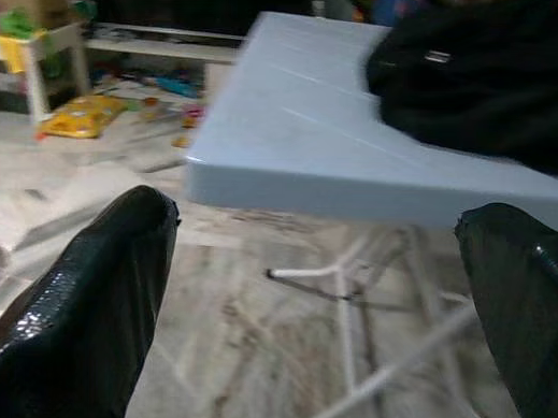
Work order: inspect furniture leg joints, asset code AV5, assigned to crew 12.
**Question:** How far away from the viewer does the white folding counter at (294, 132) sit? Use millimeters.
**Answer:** 461 millimeters

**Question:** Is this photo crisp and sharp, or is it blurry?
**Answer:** It is blurry, with soft edges and smeared detail.

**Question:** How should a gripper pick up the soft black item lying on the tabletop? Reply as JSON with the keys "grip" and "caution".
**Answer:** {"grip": "pinch a thick fold of the fabric and lift slowly", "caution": "avoid closing on the metal piece, and watch for the item sagging or shifting"}

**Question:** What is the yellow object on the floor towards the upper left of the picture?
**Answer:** It looks like a shiny yellow plastic packet.

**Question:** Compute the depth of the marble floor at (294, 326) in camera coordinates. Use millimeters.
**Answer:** 1083 millimeters

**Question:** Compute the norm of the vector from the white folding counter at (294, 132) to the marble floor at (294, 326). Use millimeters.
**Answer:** 726 millimeters

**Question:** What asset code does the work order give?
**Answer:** The asset code is AV5.

